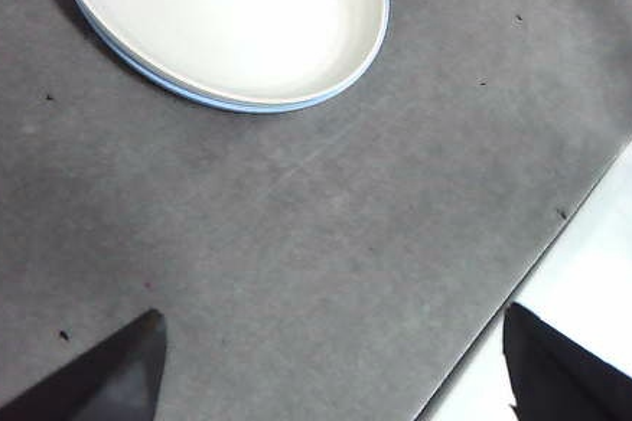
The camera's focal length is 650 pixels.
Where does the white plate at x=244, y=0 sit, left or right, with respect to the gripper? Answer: Pretty sure it's left.
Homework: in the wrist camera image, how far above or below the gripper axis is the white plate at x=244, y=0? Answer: Offset is 2.5 cm up.
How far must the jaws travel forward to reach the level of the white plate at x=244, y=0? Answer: About 31.9 cm, forward only.
